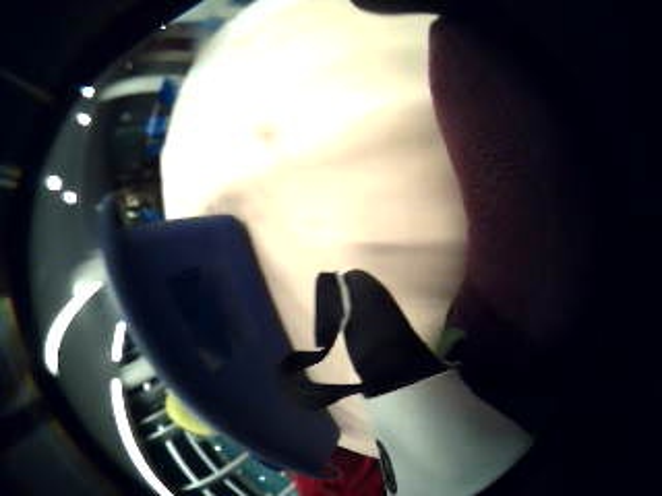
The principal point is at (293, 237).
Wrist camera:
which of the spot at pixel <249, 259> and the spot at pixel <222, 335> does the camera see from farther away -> The spot at pixel <249, 259>.
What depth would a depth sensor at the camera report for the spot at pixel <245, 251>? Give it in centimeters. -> ~13 cm.
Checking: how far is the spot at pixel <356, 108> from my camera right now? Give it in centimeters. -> ~6 cm.
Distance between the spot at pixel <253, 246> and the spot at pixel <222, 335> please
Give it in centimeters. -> ~7 cm.
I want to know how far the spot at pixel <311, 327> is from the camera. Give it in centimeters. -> ~12 cm.
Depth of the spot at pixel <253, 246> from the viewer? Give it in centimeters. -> ~13 cm.
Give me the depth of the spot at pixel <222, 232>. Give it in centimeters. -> ~12 cm.
